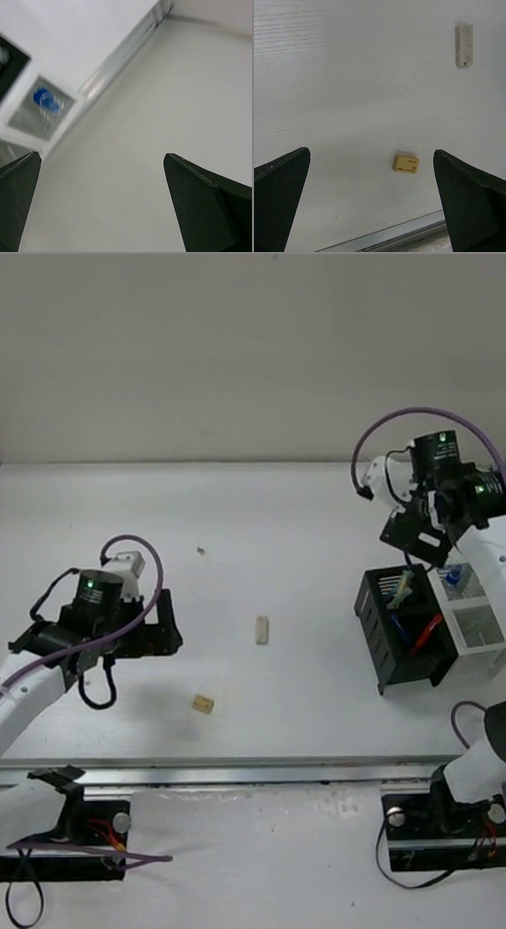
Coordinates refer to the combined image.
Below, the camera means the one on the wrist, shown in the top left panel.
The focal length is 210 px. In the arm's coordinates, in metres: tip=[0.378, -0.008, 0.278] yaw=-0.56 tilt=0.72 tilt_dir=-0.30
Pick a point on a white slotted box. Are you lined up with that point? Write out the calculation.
White slotted box: at (68, 125)
Where the gripper would land if lowered straight down: (15, 82)
Offset right in the picture ≈ 0.057 m
Offset up in the picture ≈ -0.091 m
Picture right, in the arm's axes = (cos(yaw), sin(yaw)) = (cos(-0.56), sin(-0.56)) = (0.847, -0.531)
Picture up, in the arm's axes = (-sin(yaw), cos(yaw)) = (0.531, 0.847)
Move = offset right * picture right + offset up * picture up = 0.057 * (0.847, -0.531) + (-0.091) * (0.531, 0.847) = (0.000, -0.107) m
Target = tip + move = (0.378, -0.008) + (0.000, -0.107) = (0.378, -0.115) m
Distance to move = sqrt(0.000^2 + (-0.107)^2) = 0.107 m
Lined up (within 0.02 m)? 0.107 >= 0.02, so no
